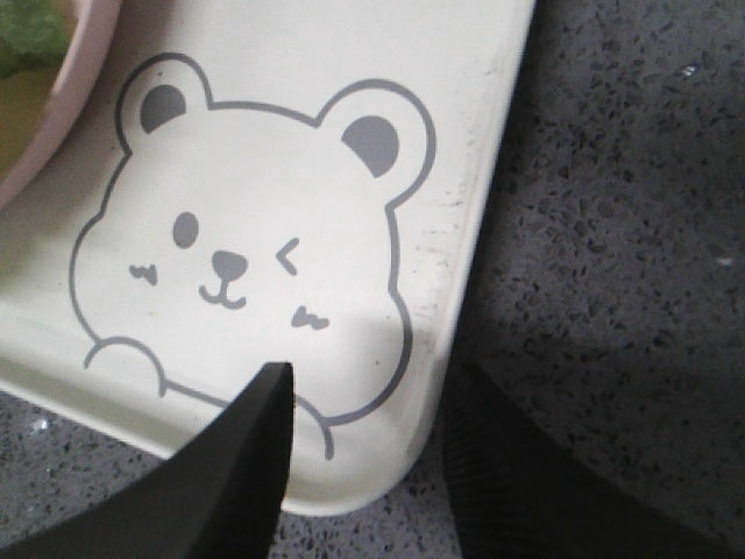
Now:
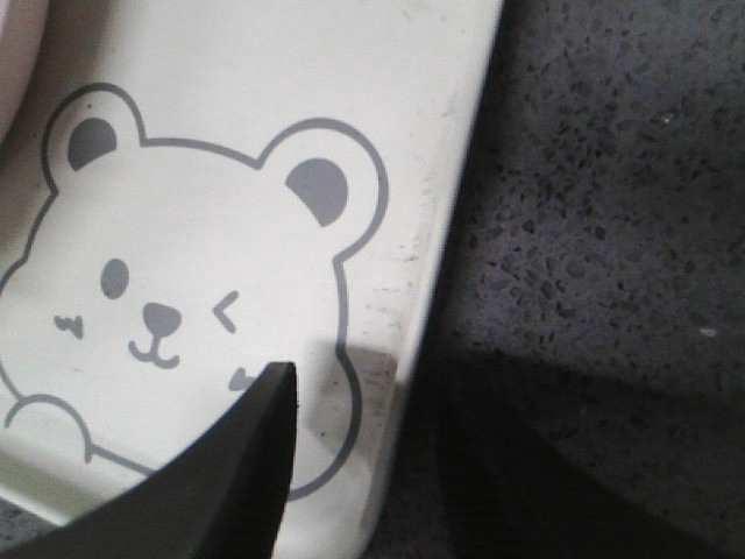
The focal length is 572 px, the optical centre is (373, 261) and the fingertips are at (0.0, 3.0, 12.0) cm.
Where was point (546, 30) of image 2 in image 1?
out of view
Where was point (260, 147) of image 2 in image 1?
[318, 107]
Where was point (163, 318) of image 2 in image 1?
[231, 264]
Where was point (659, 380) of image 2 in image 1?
[681, 305]
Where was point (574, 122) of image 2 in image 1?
[605, 77]
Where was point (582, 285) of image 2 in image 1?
[612, 223]
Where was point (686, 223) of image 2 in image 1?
[705, 164]
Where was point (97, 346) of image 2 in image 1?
[170, 291]
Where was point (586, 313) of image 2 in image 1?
[615, 248]
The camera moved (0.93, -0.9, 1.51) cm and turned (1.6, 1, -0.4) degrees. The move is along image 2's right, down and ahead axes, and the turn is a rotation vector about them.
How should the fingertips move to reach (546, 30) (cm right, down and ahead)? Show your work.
Same point in image 1: out of view, so can't triangulate
Estimated depth ≈ 11.7 cm
Right of the camera = (x - centre x) × depth / focal length = (546 - 373) × 11.7 / 572 = 3.5 cm
Down from the camera = (y - centre y) × depth / focal length = (30 - 261) × 11.7 / 572 = -4.7 cm
From the fingertips = (right, down, depth) - fingertips = (3.5, -4.7, 11.7) - (0.0, 3.0, 12.0) = (3.5, -7.7, -0.3) cm
Between the fingers? no
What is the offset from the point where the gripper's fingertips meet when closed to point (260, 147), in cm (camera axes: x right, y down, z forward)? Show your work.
Same point in image 1: (318, 107)
Lens distortion: small
Corrected for the turn = (318, 107) rotated by (-1.6, -1, 0.4) degrees = (309, 123)
Disparity in x = 309 - 260 = 49 px
Pixels from centre = 309 - 373 = -64 px
Depth = (focal length × move right - pixels from centre × move ahead) / disparity = (572 × 0.93 - (-64) × 1.51) / 49 = (531.96 - (-96.64)) / 49 = 628.6 / 49 = 12.8 cm
Right of the camera = (x - centre x) × depth / focal length = (260 - 373) × 12.8 / 572 = -2.5 cm
Down from the camera = (y - centre y) × depth / focal length = (147 - 261) × 12.8 / 572 = -2.6 cm
From the fingertips = (right, down, depth) - fingertips = (-2.5, -2.6, 12.8) - (0.0, 3.0, 12.0) = (-2.5, -5.6, 0.8) cm
Between the fingers? no
